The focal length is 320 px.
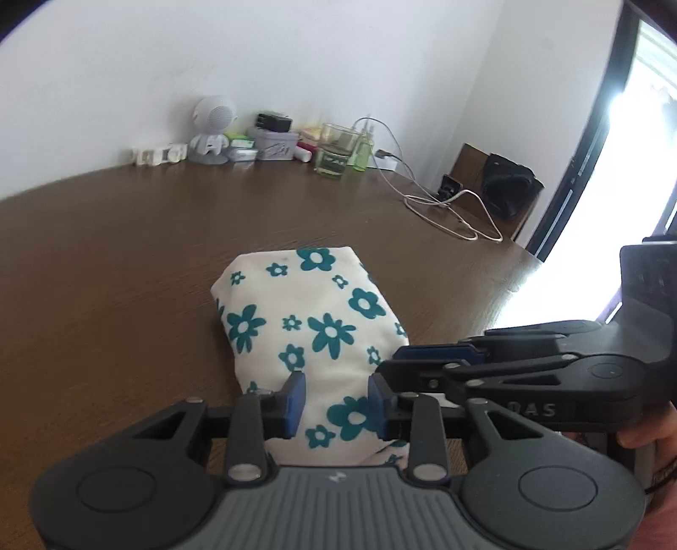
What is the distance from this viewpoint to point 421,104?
1034 millimetres

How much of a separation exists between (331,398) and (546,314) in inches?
18.69

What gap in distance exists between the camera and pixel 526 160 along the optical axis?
1.237 meters

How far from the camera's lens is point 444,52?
0.905 m

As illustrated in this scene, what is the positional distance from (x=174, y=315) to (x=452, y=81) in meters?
1.465

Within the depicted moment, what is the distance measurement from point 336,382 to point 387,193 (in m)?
0.598

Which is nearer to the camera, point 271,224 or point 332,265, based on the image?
point 332,265

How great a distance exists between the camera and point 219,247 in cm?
31.7

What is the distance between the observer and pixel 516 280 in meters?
0.525

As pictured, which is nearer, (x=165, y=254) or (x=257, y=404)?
(x=257, y=404)

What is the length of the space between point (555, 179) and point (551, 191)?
0.072m

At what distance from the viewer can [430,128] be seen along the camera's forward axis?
119.5 centimetres

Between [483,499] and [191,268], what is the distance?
29.4 centimetres

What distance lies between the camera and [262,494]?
0.053 metres

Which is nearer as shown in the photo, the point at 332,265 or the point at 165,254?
the point at 332,265

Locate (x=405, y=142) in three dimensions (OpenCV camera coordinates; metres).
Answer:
(0.271, -0.658, 1.123)

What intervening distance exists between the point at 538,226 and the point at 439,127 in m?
0.711

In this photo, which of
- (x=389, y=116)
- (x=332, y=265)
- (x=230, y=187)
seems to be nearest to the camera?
(x=332, y=265)

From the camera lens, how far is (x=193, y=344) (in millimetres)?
213

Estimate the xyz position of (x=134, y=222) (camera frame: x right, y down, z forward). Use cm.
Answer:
(-24.1, -9.9, 30.8)

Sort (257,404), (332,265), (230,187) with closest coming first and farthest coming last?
(257,404)
(332,265)
(230,187)

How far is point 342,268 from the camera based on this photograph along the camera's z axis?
235 millimetres

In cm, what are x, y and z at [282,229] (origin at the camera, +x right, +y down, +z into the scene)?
(-7.0, -9.8, 39.0)
